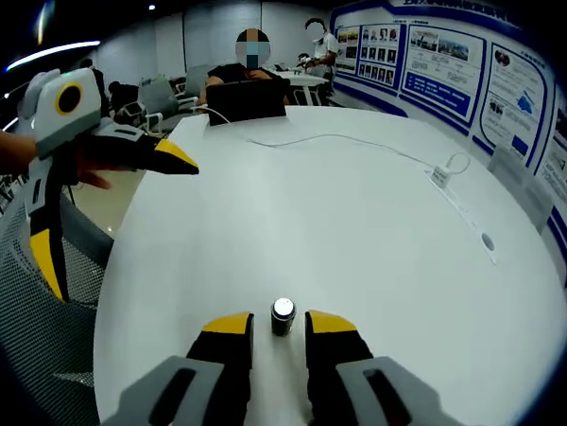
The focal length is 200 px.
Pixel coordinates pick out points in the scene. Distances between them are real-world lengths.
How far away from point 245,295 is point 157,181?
264 millimetres

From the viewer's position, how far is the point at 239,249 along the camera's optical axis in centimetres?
20.5

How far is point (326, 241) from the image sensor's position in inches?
8.50

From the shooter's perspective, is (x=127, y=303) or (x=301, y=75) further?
(x=301, y=75)

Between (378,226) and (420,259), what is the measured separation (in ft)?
0.234

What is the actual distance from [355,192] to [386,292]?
159 millimetres

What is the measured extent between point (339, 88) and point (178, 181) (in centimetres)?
430.3

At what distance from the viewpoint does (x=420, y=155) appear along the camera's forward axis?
0.424m

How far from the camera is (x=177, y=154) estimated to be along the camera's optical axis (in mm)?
153

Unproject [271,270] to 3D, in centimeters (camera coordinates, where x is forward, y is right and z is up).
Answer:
(18.9, -1.1, -5.6)

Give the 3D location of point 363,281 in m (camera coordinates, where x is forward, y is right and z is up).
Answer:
(0.179, 0.080, -0.068)

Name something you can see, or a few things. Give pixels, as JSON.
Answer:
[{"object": "mesh chair", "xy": [32, 307]}]

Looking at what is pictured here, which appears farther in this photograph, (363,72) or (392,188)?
(363,72)

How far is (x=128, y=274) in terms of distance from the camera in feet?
0.551

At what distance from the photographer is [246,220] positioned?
0.236 metres

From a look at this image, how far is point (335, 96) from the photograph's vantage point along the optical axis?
373.9 centimetres

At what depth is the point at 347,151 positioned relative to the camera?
384 millimetres
